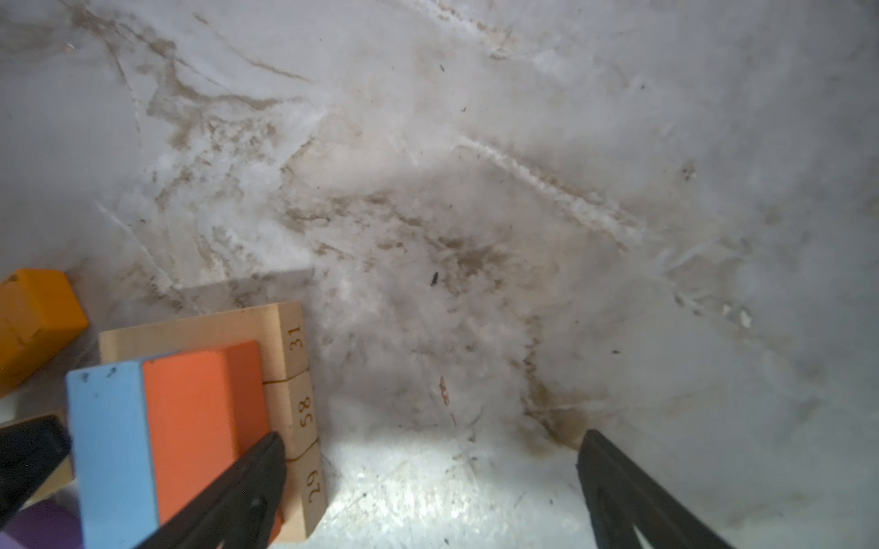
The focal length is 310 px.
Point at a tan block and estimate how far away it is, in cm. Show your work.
Position in the image: (288, 395)
Edges: (286, 381), (300, 456)
Apparent span = sqrt((300 - 286)**2 + (456 - 381)**2) = 76 px
Physical span ~ 2.4 cm
Distance from the camera = focal length * physical span / apparent span = 310 * 2.4 / 76 = 9.8 cm
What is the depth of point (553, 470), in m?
0.10
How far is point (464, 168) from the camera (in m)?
0.11
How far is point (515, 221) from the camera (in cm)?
10.8
